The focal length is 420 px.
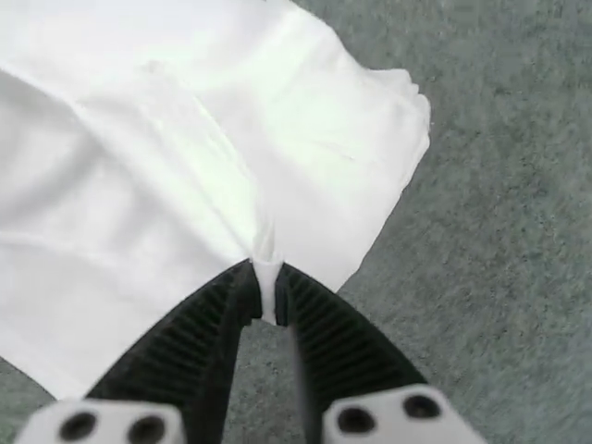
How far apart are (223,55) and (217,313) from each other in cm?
15.0

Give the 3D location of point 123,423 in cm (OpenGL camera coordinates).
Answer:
(-2.8, -3.5, -7.1)

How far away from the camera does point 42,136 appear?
0.197 m

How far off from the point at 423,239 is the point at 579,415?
0.690 ft

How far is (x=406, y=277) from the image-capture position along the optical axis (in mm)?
265

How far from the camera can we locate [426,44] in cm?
24.2

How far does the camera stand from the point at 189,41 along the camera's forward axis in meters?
0.207

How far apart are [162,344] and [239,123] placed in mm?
142

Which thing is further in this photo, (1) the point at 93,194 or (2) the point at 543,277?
(2) the point at 543,277

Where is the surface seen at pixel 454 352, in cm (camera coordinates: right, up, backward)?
(11.1, -9.2, -28.6)

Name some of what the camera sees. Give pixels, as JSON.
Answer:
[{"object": "white shirt", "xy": [140, 166]}]

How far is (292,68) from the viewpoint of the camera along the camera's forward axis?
0.219 meters

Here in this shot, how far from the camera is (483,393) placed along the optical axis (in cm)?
29.9

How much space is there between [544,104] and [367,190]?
0.139m

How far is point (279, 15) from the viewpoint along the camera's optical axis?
0.705ft

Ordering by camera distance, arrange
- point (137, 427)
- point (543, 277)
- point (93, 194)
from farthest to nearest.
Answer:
1. point (543, 277)
2. point (93, 194)
3. point (137, 427)

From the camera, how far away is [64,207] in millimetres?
207

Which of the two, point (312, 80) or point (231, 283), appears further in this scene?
point (312, 80)
